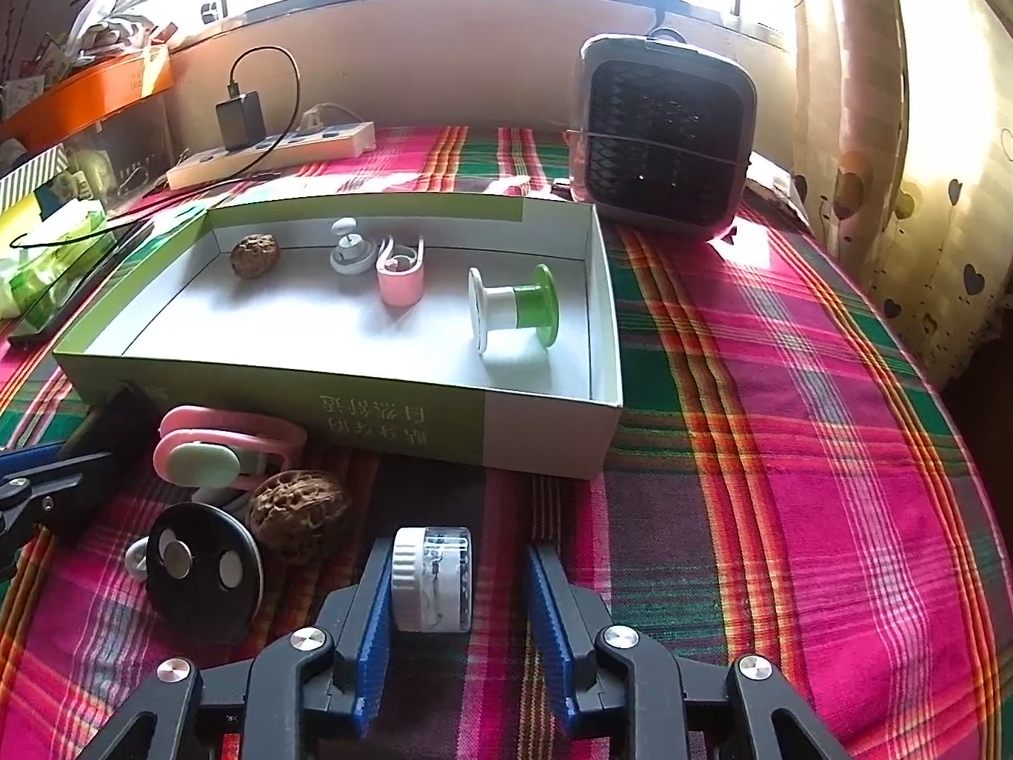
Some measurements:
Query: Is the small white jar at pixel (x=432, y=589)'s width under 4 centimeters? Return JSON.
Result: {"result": true}
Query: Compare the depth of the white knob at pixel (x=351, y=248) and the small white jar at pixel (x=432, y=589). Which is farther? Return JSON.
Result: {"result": "white knob"}
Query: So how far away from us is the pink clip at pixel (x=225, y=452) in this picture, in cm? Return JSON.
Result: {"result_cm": 11.8}
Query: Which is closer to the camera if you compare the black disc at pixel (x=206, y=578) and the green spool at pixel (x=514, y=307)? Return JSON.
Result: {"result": "black disc"}
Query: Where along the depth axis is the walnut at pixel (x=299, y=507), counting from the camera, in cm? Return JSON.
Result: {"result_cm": 11.3}
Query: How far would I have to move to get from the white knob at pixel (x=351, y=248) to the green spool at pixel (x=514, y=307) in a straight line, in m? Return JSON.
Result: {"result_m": 0.099}
